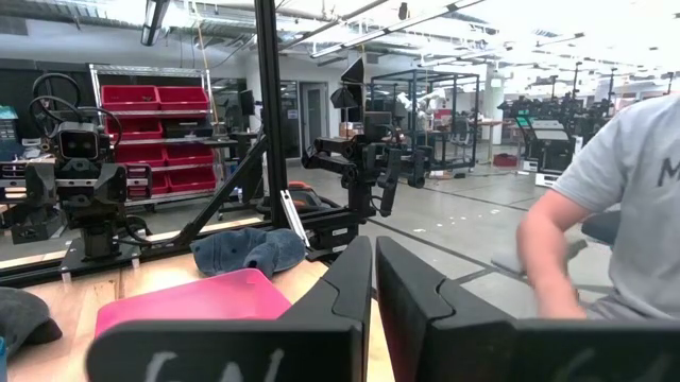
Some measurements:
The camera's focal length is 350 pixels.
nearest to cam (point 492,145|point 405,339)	point 405,339
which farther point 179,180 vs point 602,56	point 602,56
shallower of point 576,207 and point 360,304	point 360,304
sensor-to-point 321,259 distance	0.684 m
